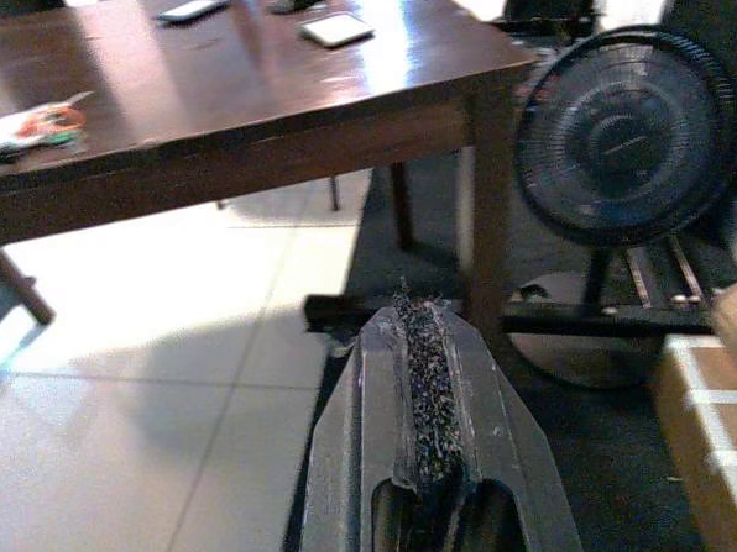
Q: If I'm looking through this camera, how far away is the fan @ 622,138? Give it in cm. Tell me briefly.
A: Looks like 70 centimetres.
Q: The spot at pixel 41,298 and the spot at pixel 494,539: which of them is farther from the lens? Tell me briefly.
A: the spot at pixel 41,298
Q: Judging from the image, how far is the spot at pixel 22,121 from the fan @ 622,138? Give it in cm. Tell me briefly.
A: Approximately 74 centimetres.
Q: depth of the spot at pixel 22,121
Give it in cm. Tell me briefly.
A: Estimated at 50 centimetres.
